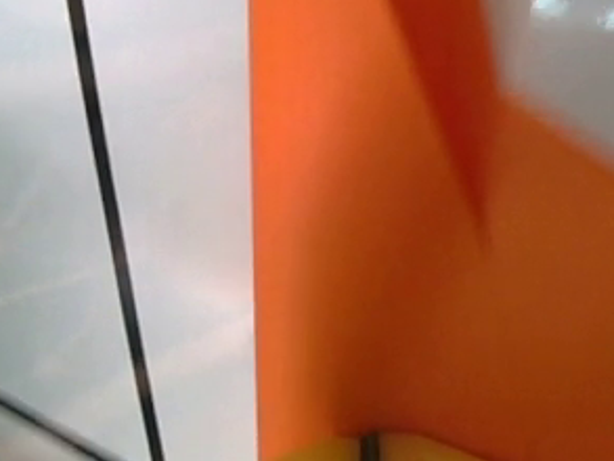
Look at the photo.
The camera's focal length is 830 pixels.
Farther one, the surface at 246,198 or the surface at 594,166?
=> The surface at 246,198 is more distant.
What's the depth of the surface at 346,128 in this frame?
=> I'd say 8.1 cm.
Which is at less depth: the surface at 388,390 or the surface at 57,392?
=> The surface at 388,390 is closer.
